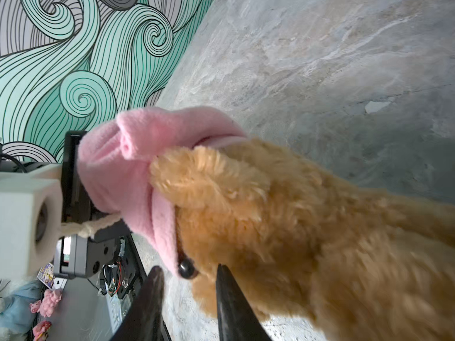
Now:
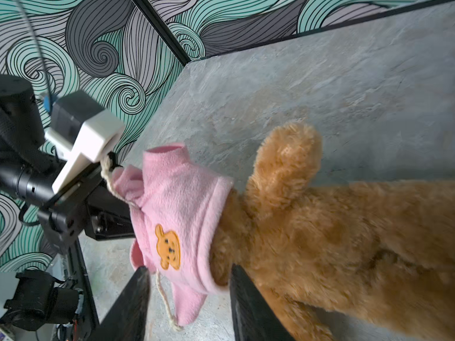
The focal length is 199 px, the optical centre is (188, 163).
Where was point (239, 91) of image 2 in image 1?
[301, 2]
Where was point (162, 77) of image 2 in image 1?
[191, 8]
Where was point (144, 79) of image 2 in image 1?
[171, 11]
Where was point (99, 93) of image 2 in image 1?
[122, 31]
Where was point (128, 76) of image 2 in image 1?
[153, 8]
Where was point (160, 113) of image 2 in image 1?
[192, 52]
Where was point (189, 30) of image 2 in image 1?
out of view
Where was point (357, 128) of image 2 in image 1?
out of view
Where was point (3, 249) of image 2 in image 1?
hidden
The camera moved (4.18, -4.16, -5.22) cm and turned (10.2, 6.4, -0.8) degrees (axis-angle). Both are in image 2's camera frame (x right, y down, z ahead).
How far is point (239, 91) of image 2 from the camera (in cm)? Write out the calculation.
In image 1: (301, 2)
Lens distortion: small, but non-square pixels can throw off triangulation
Estimated depth ≈ 48.0 cm
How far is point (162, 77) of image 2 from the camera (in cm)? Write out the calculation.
In image 1: (191, 8)
Lens distortion: small, but non-square pixels can throw off triangulation
Estimated depth ≈ 79.1 cm
